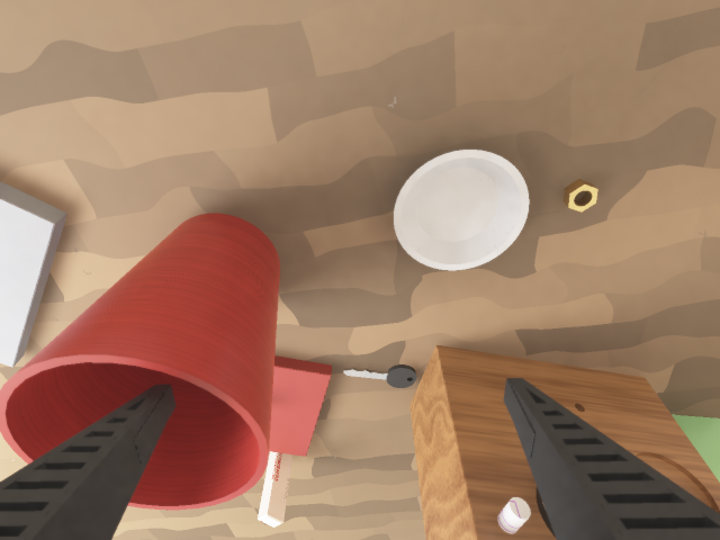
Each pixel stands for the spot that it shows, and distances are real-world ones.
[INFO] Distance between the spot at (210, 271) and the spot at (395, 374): 15.4 cm
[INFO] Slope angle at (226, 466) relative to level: 83°
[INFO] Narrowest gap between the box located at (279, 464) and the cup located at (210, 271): 13.5 cm
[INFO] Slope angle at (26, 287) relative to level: 0°
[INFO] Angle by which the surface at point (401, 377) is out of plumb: 89°
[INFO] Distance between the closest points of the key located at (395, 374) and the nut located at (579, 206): 13.6 cm
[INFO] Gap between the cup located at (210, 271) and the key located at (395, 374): 7.4 cm
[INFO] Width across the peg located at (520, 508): 0.9 cm
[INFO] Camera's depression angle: 55°
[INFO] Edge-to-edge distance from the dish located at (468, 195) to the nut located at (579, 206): 2.2 cm
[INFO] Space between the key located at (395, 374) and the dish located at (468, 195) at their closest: 8.6 cm
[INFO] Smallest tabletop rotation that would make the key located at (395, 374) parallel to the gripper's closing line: 19°
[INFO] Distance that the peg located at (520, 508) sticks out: 1.3 cm
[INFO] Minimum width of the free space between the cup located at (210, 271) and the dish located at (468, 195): 6.3 cm
